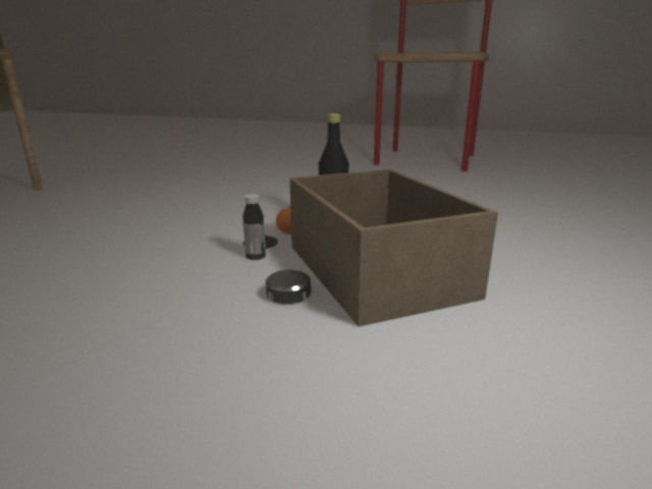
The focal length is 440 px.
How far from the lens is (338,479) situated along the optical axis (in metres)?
0.46

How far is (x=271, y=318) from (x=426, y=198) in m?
0.42

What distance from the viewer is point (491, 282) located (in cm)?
88.7

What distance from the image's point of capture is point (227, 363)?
2.117 feet

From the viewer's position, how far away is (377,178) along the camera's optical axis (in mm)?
1072

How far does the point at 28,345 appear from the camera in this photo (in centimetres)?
68.7

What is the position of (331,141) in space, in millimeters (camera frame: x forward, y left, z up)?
(1042, -13, 244)

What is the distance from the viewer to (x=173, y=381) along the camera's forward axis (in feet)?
1.99

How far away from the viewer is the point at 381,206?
1103mm

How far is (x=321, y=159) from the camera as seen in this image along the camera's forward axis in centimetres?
105.9

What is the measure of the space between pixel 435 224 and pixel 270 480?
448 millimetres

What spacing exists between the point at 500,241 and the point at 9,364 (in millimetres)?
1019

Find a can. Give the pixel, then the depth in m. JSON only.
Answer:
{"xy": [288, 286], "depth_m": 0.795}

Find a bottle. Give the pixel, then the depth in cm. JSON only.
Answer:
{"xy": [254, 228], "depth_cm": 96.6}

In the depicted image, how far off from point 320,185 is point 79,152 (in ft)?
6.03

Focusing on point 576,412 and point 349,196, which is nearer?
point 576,412

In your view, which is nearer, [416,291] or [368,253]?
[368,253]

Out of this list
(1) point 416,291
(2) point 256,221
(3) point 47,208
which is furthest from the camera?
(3) point 47,208

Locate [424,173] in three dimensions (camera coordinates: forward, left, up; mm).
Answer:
(1815, -404, 291)
